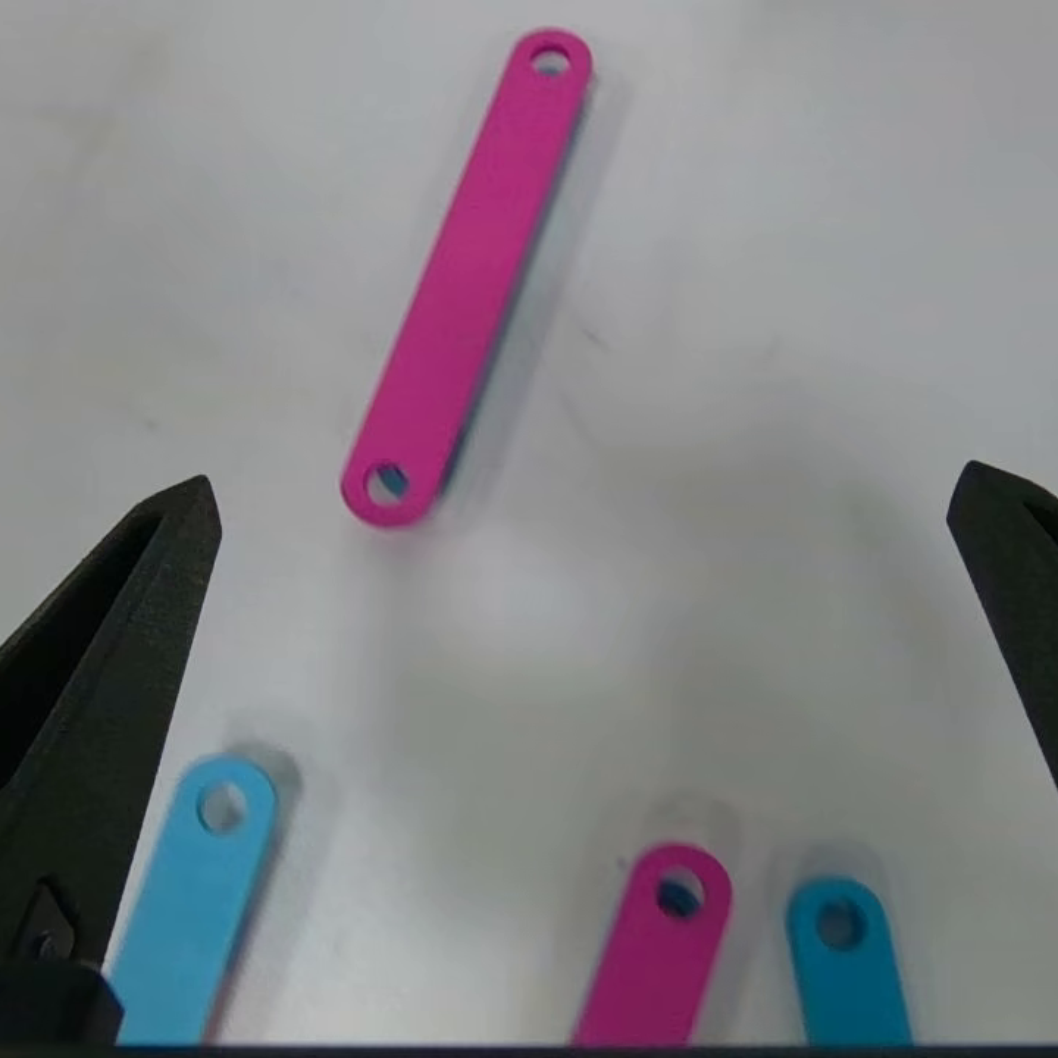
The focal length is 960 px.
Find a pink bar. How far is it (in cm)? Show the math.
Position in the image: (435, 365)
Endpoints: (428, 262), (511, 295)
Span in the image = √((511 − 428)² + (295 − 262)²) = 89 px
Actual span ≈ 2.0 cm
Depth = focal length × actual span ÷ span in the image = 960 × 2.0 ÷ 89 = 21.6 cm
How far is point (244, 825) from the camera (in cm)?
17.9
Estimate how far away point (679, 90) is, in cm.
23.9
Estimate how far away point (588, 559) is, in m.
0.206
